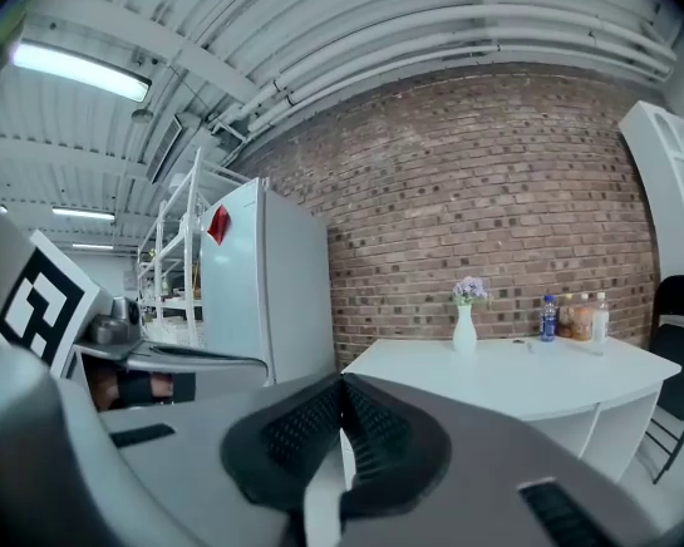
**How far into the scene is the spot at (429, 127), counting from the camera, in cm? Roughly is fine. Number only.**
93

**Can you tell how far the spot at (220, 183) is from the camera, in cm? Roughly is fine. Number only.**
118

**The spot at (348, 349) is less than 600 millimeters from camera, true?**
no

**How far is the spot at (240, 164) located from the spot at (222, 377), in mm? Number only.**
2434

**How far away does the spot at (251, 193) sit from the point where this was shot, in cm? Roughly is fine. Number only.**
70

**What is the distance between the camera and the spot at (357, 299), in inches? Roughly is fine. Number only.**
44

